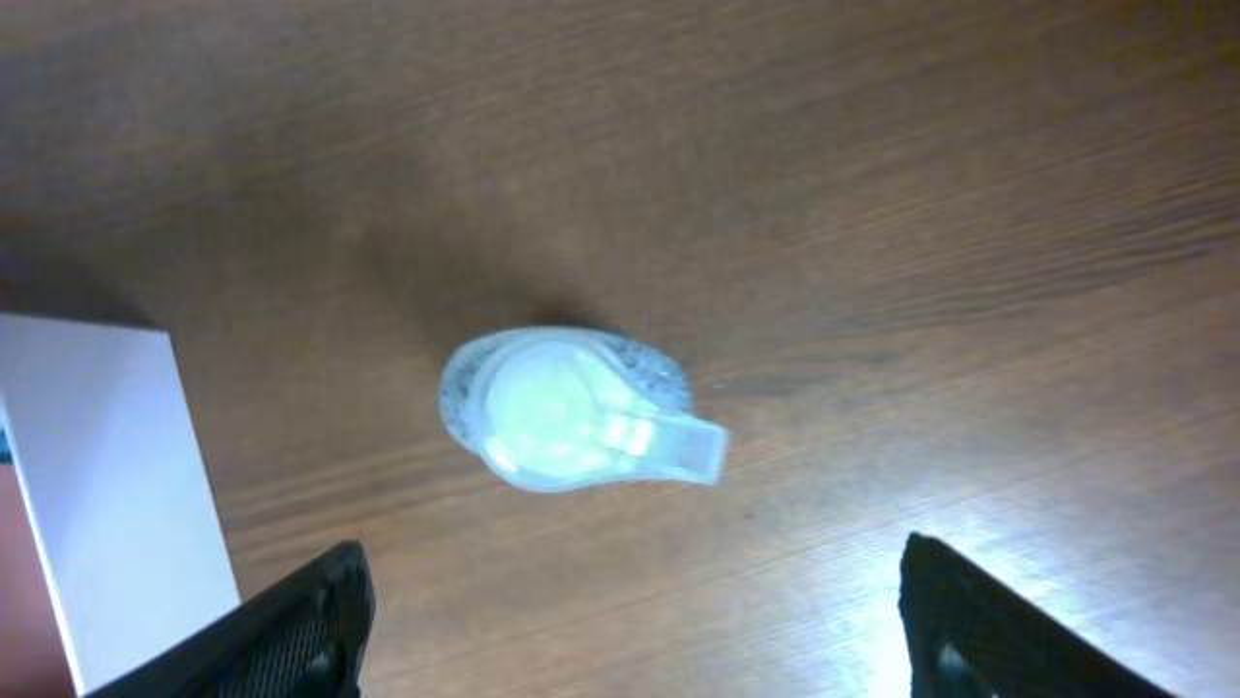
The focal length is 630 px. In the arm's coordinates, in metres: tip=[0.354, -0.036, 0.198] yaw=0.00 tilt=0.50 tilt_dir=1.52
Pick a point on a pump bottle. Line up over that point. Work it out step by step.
Pump bottle: pixel (562, 406)
Going straight down, the gripper lands at: (607, 483)
Gap right in the image ≈ -0.013 m
Gap up in the image ≈ 0.024 m
Image right, in the arm's axes = (cos(yaw), sin(yaw)) = (cos(0.00), sin(0.00)) = (1.000, 0.000)
Image up, in the arm's axes = (-sin(yaw), cos(yaw)) = (0.000, 1.000)
Move = gap right × image right + gap up × image up = -0.013 × (1.000, 0.000) + 0.024 × (0.000, 1.000) = (-0.013, 0.024) m
New position = tip + move = (0.354, -0.036) + (-0.013, 0.024) = (0.341, -0.012) m
Length of the move = √((-0.013)² + 0.024²) = 0.027 m
Lined up before the move (within 0.02 m)? 0.027 ≥ 0.02, so no
